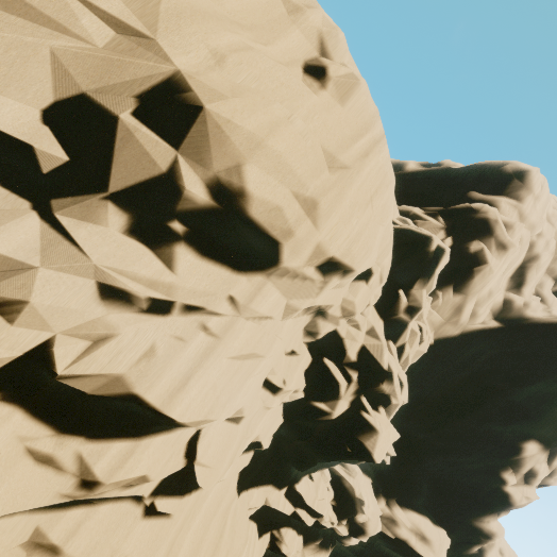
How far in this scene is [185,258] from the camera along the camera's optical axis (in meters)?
5.86

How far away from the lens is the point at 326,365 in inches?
508

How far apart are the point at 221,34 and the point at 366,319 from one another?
10945 mm

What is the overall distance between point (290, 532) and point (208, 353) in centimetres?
1684

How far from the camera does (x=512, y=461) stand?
88.1ft

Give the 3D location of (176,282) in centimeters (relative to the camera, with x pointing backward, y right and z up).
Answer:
(-573, -173, -7)

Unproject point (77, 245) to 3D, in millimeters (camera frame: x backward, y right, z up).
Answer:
(-5046, -3033, 494)

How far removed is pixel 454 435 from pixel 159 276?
1135 inches

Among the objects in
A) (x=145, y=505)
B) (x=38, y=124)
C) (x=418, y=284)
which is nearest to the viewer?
(x=38, y=124)

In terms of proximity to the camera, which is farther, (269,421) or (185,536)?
(269,421)

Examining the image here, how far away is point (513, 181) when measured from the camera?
79.8 feet

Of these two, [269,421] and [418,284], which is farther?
[418,284]

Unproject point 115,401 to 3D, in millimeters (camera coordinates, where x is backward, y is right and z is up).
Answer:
(-6034, -3016, -2270)

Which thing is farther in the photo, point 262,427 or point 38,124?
point 262,427

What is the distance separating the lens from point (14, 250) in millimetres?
4616

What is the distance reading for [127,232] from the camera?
5571mm

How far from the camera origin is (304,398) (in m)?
13.1

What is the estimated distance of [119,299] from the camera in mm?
5511

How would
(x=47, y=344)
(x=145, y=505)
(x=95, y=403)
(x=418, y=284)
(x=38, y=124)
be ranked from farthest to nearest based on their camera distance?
(x=418, y=284) > (x=145, y=505) > (x=95, y=403) > (x=47, y=344) > (x=38, y=124)

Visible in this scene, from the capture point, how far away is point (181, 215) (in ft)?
18.9

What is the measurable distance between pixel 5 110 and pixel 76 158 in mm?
897

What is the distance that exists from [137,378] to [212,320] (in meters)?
1.69

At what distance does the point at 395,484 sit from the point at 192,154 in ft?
96.7
